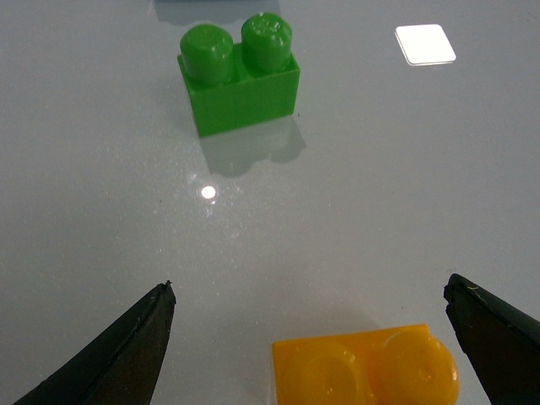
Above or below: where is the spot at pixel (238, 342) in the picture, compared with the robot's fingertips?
The spot at pixel (238, 342) appears below the robot's fingertips in the picture.
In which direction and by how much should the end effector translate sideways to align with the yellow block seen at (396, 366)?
1.2 in right, approximately.
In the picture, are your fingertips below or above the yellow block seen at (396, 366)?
In the picture, the fingertips are above the yellow block seen at (396, 366).
